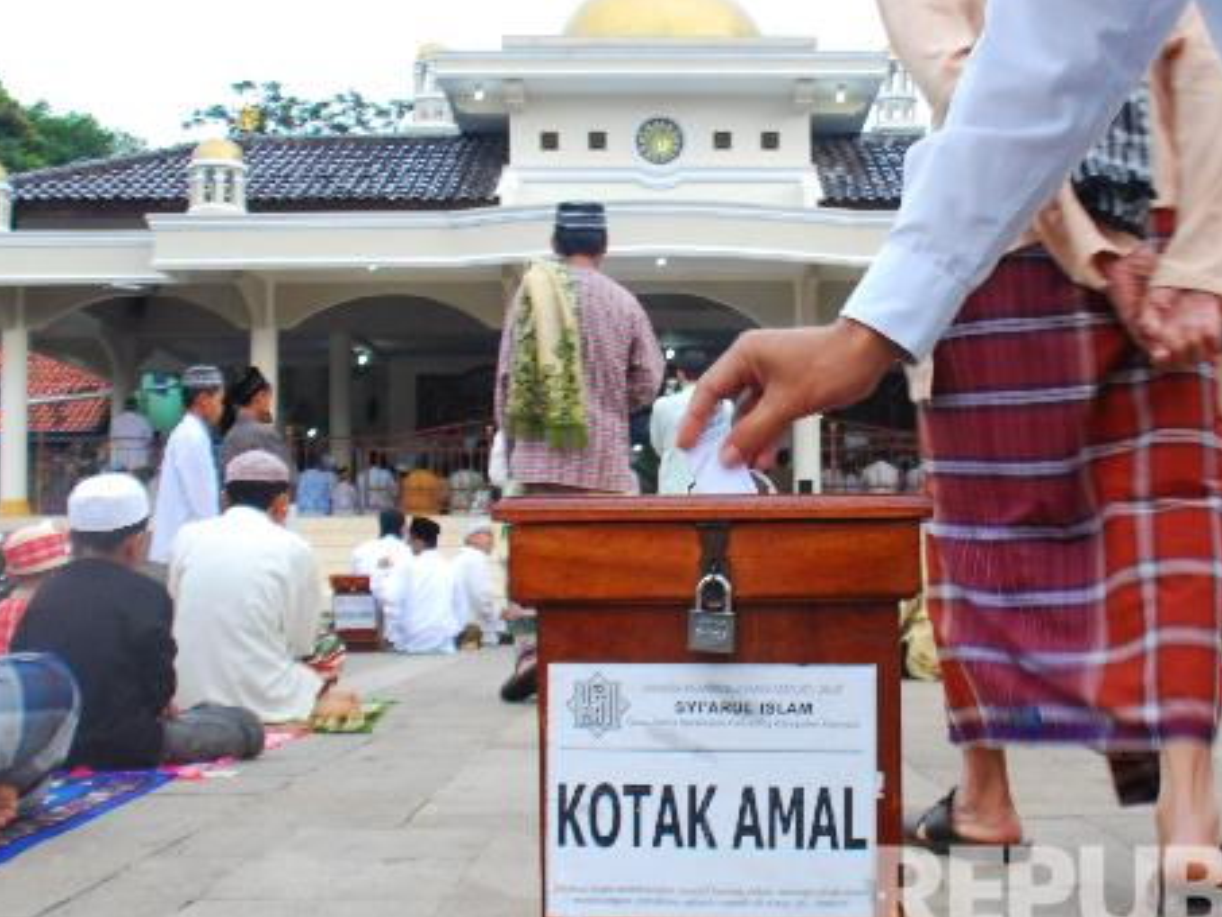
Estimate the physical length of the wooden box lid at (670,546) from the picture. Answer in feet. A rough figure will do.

roughly 1 ft

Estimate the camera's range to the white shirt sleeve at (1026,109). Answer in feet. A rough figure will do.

roughly 5 ft

